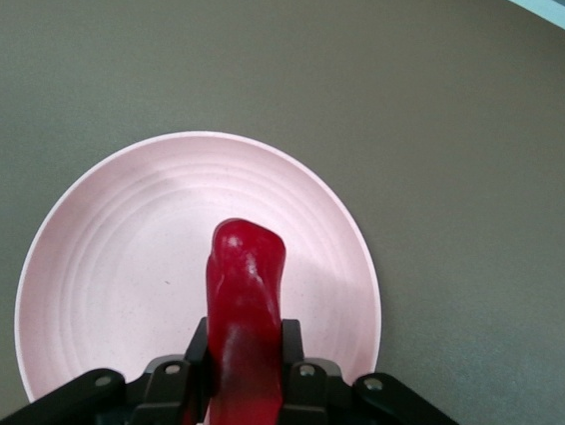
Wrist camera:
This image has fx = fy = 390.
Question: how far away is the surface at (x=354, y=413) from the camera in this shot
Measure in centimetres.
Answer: 10.7 centimetres, roughly.

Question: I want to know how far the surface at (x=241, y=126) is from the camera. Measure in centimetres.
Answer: The depth is 24.4 centimetres.

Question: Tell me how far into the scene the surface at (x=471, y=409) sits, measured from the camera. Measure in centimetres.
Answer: It's about 22.2 centimetres away.

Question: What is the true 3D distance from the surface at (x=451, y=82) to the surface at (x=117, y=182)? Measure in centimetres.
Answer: About 21.1 centimetres apart.

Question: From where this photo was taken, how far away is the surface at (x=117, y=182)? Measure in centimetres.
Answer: It's 21.6 centimetres away.

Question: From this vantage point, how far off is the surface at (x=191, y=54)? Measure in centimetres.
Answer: The surface at (x=191, y=54) sits about 25.1 centimetres away.

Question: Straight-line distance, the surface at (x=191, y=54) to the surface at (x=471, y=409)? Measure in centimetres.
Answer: Straight line: 27.5 centimetres.

